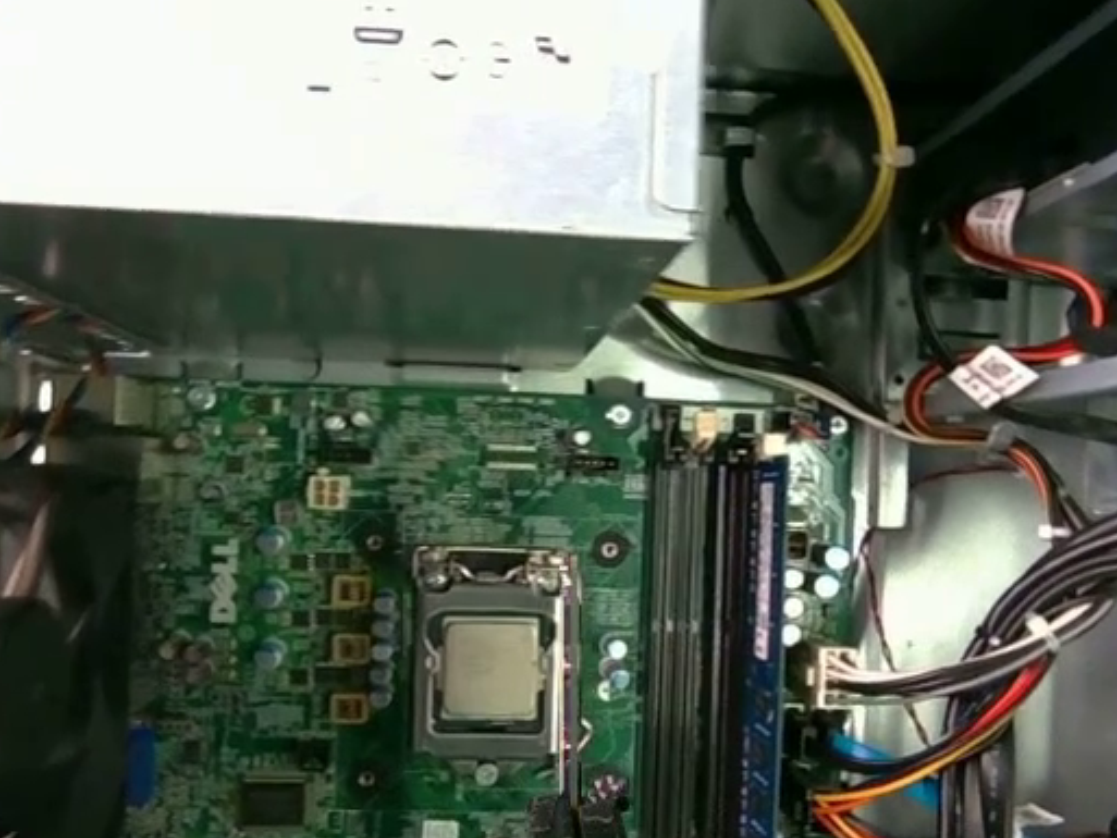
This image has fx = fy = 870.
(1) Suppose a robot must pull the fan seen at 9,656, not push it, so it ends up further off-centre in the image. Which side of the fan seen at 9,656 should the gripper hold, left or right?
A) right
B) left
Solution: B
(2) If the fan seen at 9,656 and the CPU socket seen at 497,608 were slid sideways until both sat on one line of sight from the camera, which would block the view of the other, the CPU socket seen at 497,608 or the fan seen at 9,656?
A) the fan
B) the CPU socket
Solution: A
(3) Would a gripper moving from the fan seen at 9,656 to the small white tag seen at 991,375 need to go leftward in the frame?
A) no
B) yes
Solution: A
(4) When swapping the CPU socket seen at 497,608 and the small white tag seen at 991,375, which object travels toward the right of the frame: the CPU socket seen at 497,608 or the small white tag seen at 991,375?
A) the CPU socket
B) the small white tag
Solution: A
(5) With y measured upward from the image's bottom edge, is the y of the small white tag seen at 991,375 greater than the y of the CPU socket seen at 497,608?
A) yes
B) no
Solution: A
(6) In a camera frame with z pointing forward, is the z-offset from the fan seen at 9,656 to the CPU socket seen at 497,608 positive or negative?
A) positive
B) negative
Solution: A
